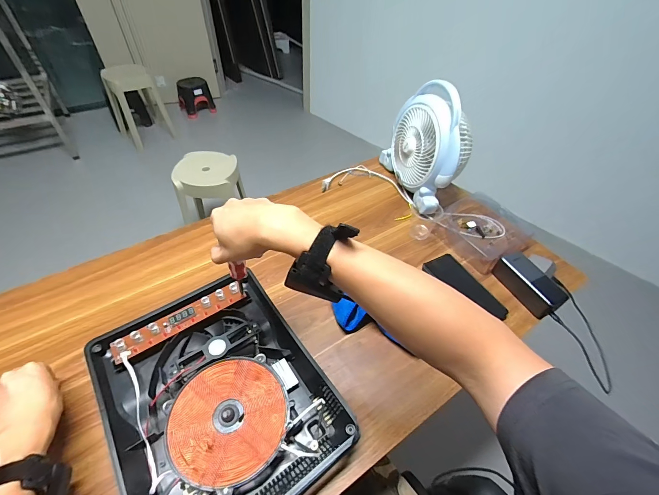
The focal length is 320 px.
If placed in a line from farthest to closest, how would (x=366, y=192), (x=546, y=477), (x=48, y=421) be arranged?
1. (x=366, y=192)
2. (x=48, y=421)
3. (x=546, y=477)

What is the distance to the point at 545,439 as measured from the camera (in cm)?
24.0

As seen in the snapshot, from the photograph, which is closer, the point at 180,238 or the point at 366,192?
the point at 180,238

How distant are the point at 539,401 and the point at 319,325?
0.384 metres

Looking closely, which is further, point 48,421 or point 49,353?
point 49,353

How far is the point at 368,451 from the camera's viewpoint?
1.482 ft

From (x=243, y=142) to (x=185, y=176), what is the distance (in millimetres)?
1272

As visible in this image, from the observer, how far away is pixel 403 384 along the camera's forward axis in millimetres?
522

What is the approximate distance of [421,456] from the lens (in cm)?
68.3

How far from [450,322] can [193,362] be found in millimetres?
384

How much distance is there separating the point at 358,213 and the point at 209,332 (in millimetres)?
452

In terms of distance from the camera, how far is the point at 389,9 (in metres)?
1.661

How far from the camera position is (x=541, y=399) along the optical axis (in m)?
0.249

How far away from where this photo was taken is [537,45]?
34.97 inches

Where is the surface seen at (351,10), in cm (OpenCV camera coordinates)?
(13.2, -143.1, 192.3)

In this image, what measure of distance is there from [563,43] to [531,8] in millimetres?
220

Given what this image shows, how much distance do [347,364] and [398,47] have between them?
1.715 m

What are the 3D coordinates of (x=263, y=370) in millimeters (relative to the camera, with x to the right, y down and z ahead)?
(-97, 181, 468)

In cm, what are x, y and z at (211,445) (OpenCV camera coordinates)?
(-15.1, 25.2, 40.6)

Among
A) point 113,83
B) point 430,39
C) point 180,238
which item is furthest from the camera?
point 113,83

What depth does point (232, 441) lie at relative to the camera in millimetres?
405

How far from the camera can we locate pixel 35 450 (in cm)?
34.5

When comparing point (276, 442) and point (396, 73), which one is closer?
point (276, 442)
